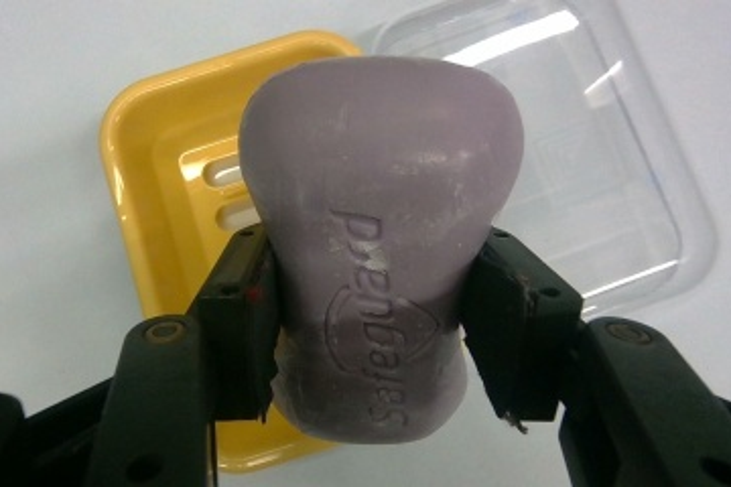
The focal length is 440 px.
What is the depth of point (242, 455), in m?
0.14
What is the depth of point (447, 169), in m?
0.07
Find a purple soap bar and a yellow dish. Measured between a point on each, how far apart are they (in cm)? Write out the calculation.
Purple soap bar: pixel (380, 136), depth ≈ 7.2 cm
Yellow dish: pixel (171, 118), depth ≈ 15.2 cm
Gap across the image ≈ 6.8 cm
Depth gap = 15.2 - 7.2 = 8.0 cm
Distance = sqrt(gap across the image^2 + depth gap^2) = sqrt(6.8^2 + 8.0^2) = 10.5 cm
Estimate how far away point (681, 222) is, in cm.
17.0
